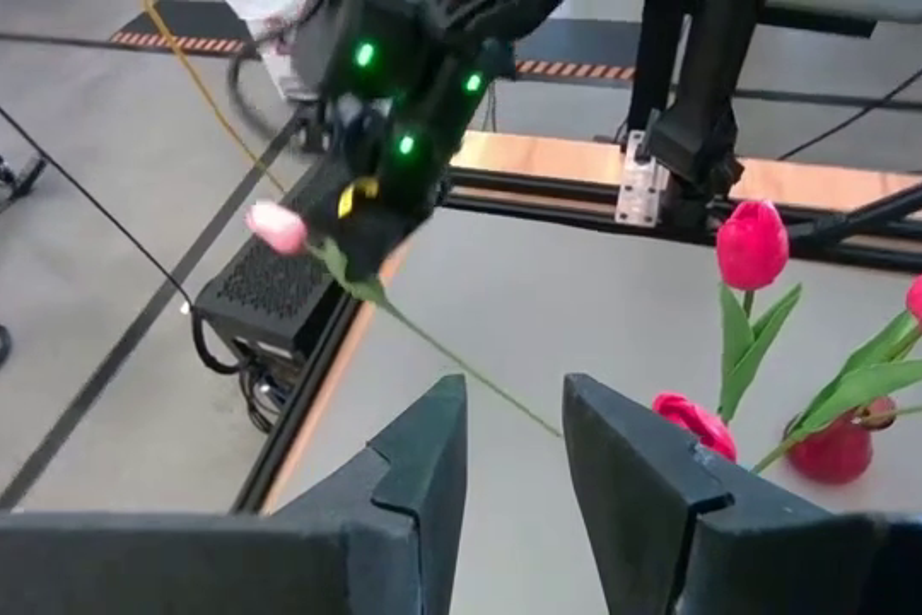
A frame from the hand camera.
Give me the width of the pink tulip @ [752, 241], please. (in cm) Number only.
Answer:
3.2
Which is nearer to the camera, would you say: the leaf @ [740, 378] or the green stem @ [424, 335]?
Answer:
leaf
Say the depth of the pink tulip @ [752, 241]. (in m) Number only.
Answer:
0.260
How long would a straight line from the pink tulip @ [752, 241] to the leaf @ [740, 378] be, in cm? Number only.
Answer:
10.3
